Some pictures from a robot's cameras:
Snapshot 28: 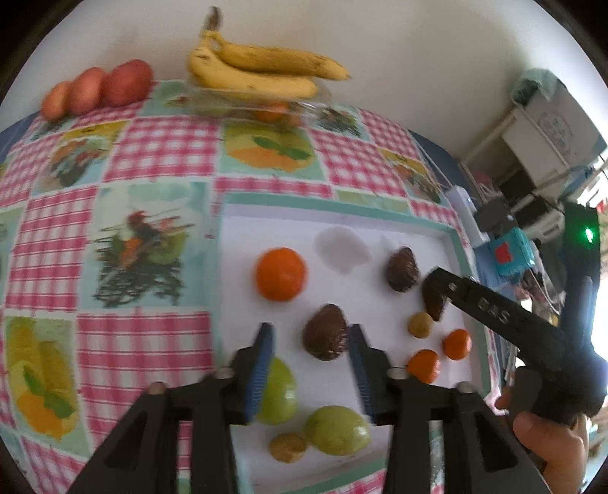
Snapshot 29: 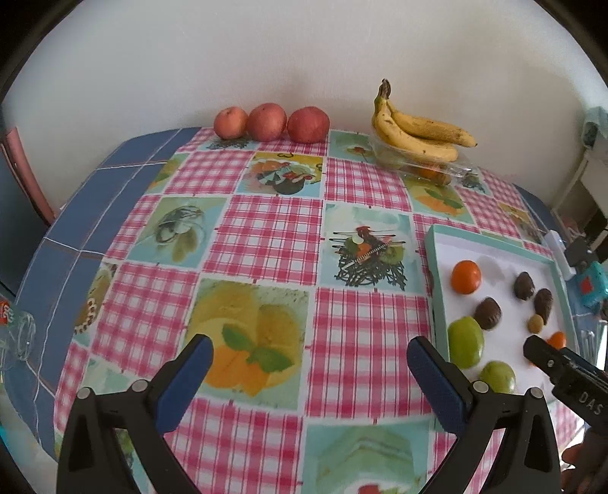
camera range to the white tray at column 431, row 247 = 9.5 in
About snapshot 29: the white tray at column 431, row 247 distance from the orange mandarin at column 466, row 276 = 2.1 in
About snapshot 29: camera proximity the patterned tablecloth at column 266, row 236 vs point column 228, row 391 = point column 228, row 391
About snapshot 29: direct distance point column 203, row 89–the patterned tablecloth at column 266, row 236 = 16.8 in
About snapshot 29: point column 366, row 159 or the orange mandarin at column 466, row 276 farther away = point column 366, row 159
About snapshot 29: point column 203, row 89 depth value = 14.8 in
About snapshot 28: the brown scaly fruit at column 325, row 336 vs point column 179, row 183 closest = the brown scaly fruit at column 325, row 336
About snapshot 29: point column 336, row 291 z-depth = 9.2 in
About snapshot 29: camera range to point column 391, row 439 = 6.0 in
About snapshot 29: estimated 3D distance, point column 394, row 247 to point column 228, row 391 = 9.3 in
